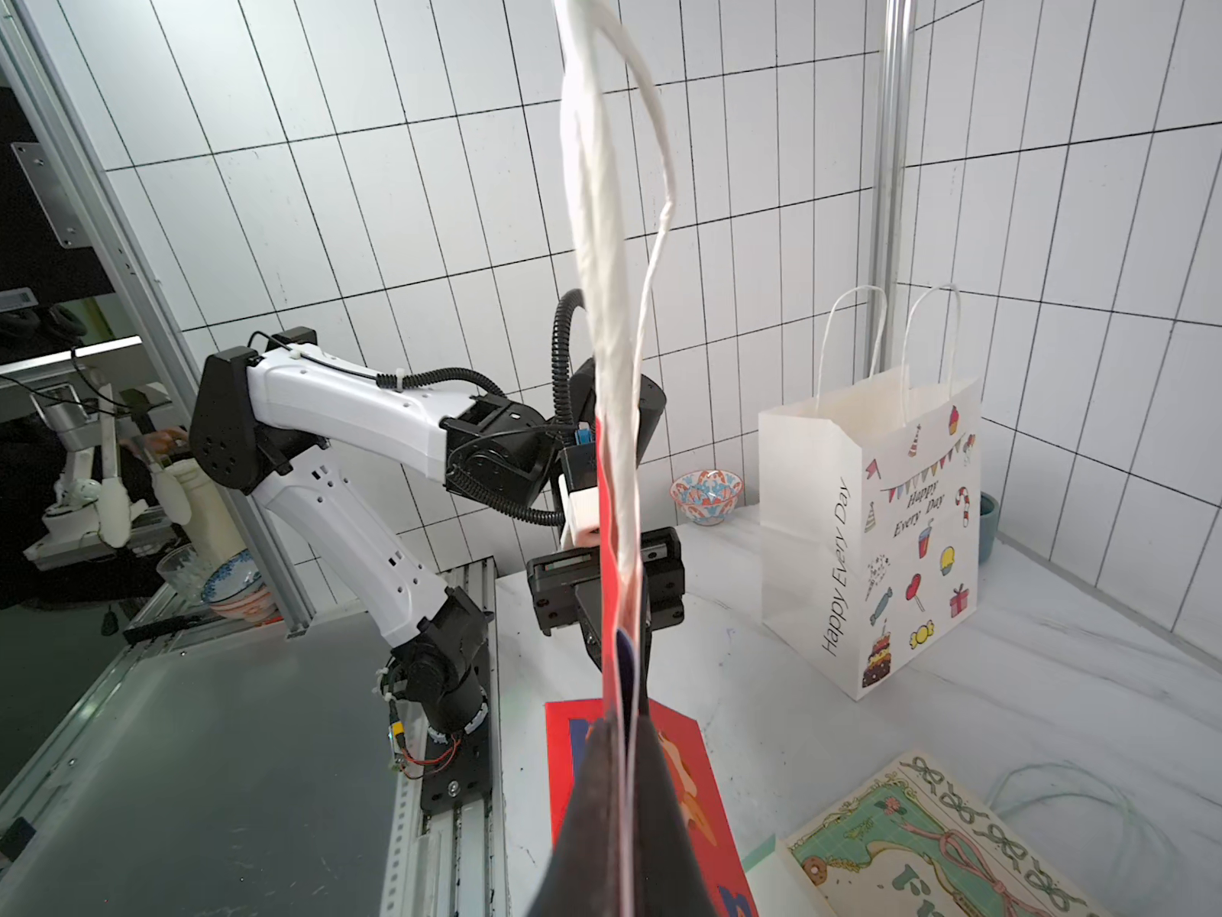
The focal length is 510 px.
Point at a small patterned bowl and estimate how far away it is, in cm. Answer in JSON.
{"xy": [703, 491], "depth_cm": 86.3}
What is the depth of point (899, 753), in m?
0.476
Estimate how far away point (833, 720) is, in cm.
51.6
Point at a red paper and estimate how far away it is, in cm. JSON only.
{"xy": [734, 889], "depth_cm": 23.5}
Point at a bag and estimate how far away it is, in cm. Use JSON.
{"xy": [866, 453], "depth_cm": 43.0}
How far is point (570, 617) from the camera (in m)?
0.326
